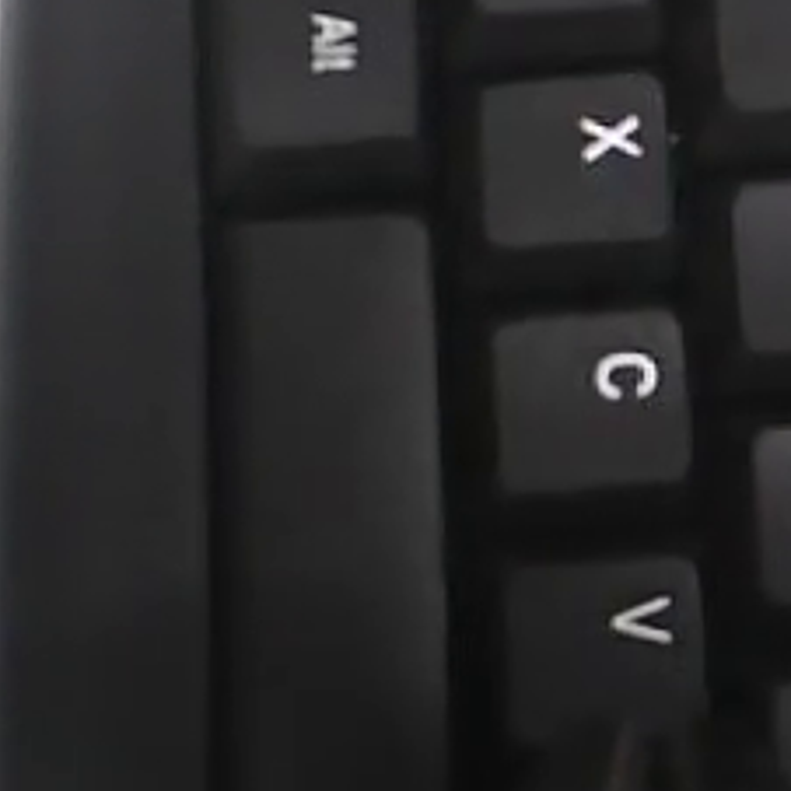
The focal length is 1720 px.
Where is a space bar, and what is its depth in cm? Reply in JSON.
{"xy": [323, 330], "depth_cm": 13.1}
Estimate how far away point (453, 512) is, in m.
0.129
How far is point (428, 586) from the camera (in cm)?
12.7
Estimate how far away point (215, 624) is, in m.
0.131
